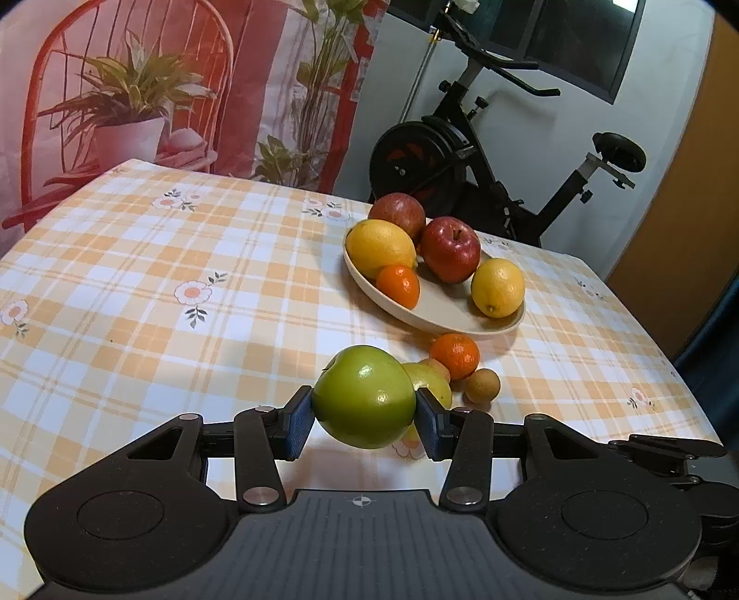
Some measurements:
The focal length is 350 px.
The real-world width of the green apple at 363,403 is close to 1.6 inches.
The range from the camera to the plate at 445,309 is 12.6 inches.
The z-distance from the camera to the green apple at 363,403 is 4.9 inches.
